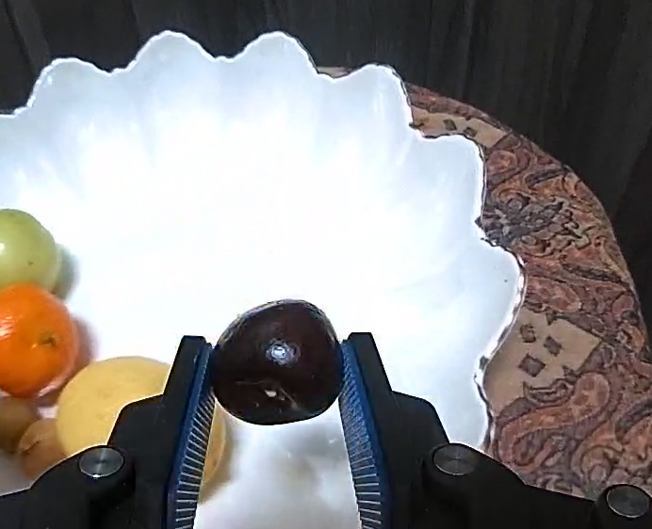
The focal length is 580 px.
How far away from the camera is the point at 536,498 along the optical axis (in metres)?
0.07

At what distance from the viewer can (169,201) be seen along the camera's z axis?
0.30 m

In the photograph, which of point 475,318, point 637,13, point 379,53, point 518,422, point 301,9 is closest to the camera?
point 475,318

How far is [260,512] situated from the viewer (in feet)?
0.66

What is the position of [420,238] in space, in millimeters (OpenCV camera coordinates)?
(39, -10, 240)

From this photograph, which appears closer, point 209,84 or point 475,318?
point 475,318

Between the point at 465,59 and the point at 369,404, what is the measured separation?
574 millimetres

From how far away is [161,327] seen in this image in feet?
0.85

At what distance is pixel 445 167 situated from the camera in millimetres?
236

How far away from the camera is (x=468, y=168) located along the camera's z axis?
22.6 cm

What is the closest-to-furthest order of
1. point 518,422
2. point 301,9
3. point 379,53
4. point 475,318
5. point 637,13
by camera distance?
point 475,318 → point 518,422 → point 637,13 → point 301,9 → point 379,53

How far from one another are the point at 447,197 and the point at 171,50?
0.17m

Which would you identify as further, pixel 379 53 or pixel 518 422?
pixel 379 53

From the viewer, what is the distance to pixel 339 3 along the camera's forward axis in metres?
0.51

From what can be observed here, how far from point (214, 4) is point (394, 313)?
36.6 cm

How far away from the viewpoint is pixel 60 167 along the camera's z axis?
287 mm

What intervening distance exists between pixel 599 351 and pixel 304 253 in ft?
0.48

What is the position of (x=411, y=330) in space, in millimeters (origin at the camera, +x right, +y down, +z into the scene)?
(34, 26, 226)

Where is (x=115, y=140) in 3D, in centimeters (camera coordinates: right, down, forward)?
(-11.4, -6.6, 29.5)

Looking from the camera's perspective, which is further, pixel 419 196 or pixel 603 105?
pixel 603 105

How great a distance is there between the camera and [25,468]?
193mm

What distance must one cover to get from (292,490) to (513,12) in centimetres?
44.9

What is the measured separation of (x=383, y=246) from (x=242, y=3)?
13.16 inches
